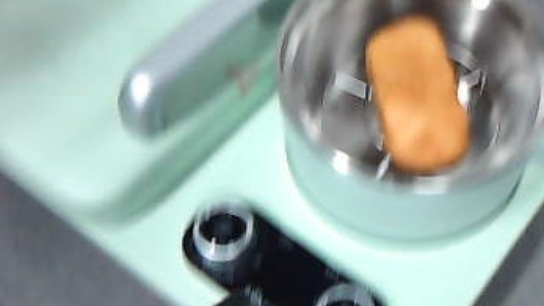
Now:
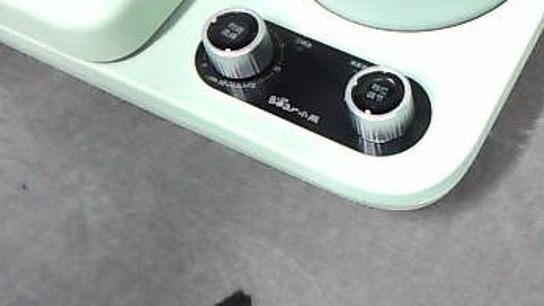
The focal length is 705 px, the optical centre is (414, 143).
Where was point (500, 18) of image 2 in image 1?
[469, 243]
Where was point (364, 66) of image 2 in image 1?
[336, 280]
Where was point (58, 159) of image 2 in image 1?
[38, 286]
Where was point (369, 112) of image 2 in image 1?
out of view
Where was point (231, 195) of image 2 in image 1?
out of view
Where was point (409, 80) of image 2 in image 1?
[375, 300]
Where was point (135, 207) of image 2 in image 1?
out of view
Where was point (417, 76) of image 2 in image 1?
[384, 292]
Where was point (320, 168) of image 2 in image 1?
out of view
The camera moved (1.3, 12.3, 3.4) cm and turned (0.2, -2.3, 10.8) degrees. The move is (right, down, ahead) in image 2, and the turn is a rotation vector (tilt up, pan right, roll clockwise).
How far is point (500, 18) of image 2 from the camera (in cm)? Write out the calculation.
Match in image 1: (469, 243)
Lens distortion: small
With the camera's turn undone = (469, 243) rotated by (-0.2, 2.3, -10.8) degrees = (516, 231)
Parallax in y = 231 - 18 = 213 px
Pixels from centre = 231 - 143 = 88 px
Depth = (focal length × move down - pixels from centre × move ahead) / parallax = (705 × 12.3 - 88 × 3.4) / 213 = (8671.5 - 299.2) / 213 = 8372.3 / 213 = 39.3 cm
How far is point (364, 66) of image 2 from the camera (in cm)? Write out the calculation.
Match in image 1: (336, 280)
Lens distortion: small
With the camera's turn undone = (336, 280) rotated by (-0.2, 2.3, -10.8) degrees = (392, 292)
Parallax in y = 292 - 66 = 226 px
Pixels from centre = 292 - 143 = 149 px
Depth = (focal length × move down - pixels from centre × move ahead) / parallax = (705 × 12.3 - 149 × 3.4) / 226 = (8671.5 - 506.6) / 226 = 8164.9 / 226 = 36.1 cm
